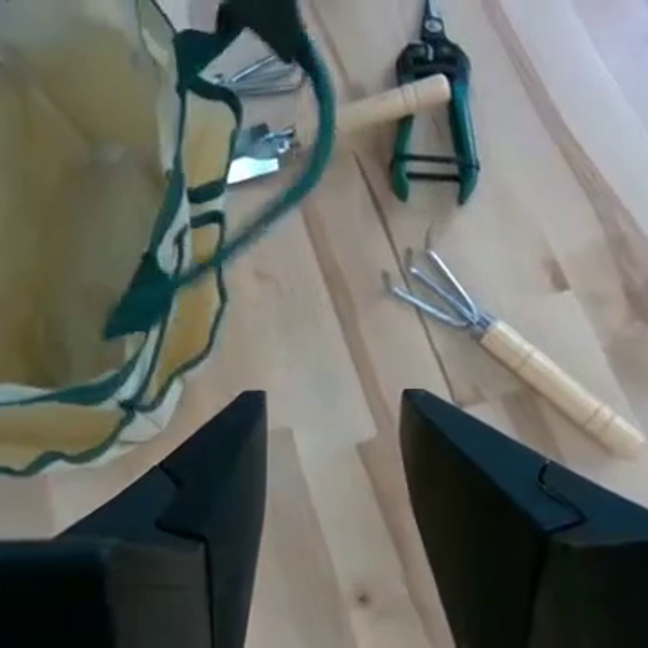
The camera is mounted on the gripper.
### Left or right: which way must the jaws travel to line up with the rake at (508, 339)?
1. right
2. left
1

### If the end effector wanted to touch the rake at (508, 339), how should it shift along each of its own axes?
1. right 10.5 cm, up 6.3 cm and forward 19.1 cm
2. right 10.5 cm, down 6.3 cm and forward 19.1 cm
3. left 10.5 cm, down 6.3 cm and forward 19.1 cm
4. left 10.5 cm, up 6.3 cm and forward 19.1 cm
2

